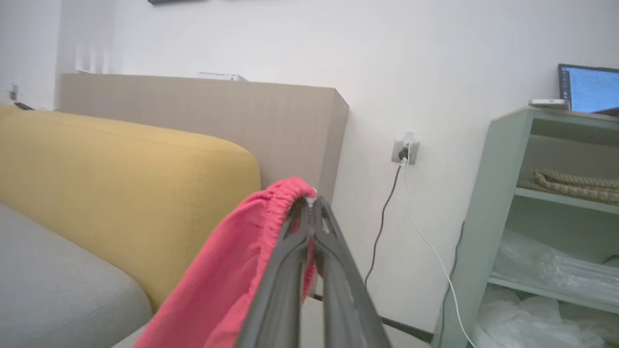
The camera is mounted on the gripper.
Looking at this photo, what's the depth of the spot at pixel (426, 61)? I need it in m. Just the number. 0.885
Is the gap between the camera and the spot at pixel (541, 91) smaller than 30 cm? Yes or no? No.
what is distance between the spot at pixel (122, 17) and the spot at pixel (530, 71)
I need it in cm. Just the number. 201.0
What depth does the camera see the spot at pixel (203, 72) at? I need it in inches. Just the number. 45.6
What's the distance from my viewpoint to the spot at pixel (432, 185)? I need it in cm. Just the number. 91.2
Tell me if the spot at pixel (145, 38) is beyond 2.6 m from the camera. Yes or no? No.
